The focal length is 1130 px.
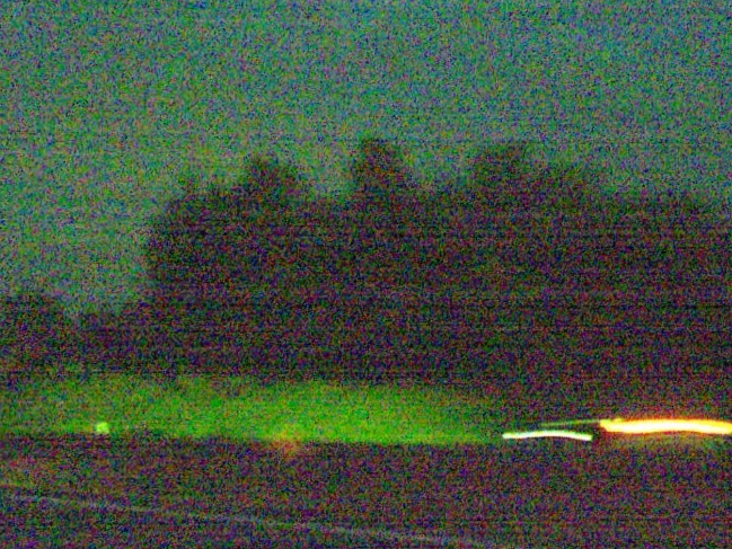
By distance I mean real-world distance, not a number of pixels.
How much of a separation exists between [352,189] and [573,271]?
17.9m

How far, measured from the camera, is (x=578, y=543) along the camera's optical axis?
11.7 m

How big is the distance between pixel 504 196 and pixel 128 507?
32868mm

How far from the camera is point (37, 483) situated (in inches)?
997

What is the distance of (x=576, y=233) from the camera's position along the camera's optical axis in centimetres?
4727

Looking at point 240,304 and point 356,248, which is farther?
point 240,304

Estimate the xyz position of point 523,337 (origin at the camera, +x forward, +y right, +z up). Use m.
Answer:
(47.68, 6.63, -2.54)

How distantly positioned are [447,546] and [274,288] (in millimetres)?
48223

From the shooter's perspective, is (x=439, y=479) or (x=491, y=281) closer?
(x=439, y=479)

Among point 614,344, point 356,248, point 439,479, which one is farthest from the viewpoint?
point 356,248

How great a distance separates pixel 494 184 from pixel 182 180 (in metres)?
31.7

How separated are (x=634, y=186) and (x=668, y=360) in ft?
24.1

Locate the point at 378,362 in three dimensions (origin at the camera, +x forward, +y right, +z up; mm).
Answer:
(57080, 695, -4192)

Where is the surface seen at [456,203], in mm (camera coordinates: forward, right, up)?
(53735, 4270, 3277)

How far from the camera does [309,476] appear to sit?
1729cm

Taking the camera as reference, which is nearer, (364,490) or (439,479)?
(439,479)

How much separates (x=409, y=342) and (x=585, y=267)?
1701cm

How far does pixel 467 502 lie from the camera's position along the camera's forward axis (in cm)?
1420

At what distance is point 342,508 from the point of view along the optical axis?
16.2m

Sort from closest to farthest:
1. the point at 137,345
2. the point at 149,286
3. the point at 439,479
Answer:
the point at 439,479
the point at 149,286
the point at 137,345

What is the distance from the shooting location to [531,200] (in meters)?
49.7

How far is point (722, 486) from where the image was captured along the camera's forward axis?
36.1ft

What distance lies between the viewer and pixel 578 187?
49451 mm
